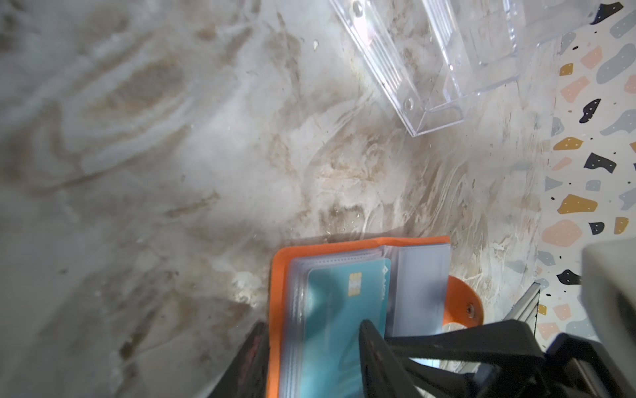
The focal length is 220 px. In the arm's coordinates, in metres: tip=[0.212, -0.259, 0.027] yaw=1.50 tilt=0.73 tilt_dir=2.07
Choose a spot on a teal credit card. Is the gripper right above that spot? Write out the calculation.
Teal credit card: at (340, 310)
Where the gripper would land: (300, 329)
Gap right in the image ~ 0.022 m
Gap up in the image ~ 0.003 m
Image right, in the arm's axes = (cos(yaw), sin(yaw)) = (cos(1.50), sin(1.50)) = (0.071, 0.997)
Image up, in the arm's axes = (-sin(yaw), cos(yaw)) = (-0.997, 0.071)
Move = gap right * image right + gap up * image up = 0.022 * (0.071, 0.997) + 0.003 * (-0.997, 0.071) = (-0.001, 0.022) m
Goal = tip + move = (0.212, -0.259) + (-0.001, 0.022) = (0.211, -0.237) m
Distance to move = sqrt((-0.001)**2 + 0.022**2) = 0.022 m
Lined up (within 0.02 m)? 0.022 >= 0.02, so no
